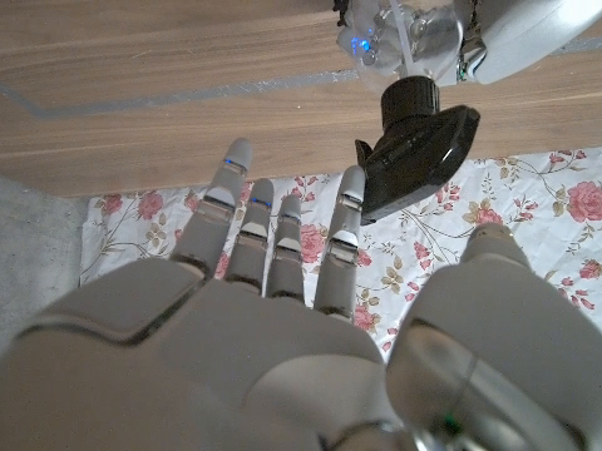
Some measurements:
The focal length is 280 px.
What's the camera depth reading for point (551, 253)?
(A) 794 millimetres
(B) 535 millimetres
B
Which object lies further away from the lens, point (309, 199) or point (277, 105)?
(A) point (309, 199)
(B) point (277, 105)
A
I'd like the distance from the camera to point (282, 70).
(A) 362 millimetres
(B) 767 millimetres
A
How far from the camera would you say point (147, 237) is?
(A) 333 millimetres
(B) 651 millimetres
B
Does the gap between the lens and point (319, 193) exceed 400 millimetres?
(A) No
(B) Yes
B
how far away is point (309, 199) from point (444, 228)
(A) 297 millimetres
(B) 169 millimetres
A
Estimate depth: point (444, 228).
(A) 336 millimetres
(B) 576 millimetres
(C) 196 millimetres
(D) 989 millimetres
B
